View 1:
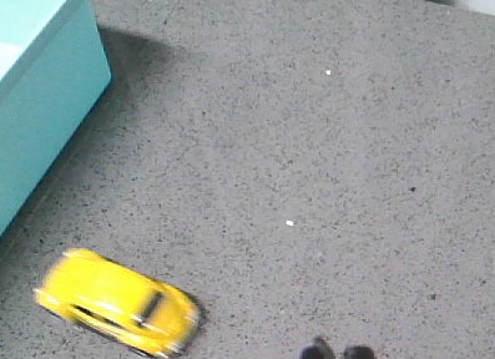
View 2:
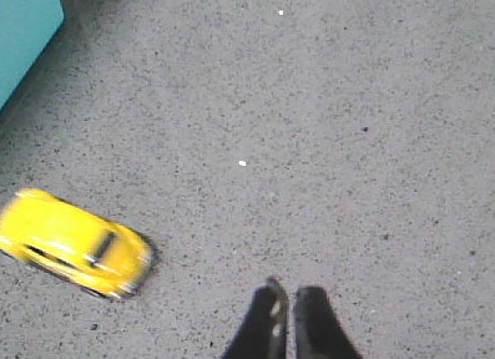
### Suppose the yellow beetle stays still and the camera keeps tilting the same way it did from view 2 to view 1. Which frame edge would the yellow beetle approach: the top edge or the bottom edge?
The bottom edge

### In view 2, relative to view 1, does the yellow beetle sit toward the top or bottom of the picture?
Top

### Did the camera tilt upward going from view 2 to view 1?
Yes

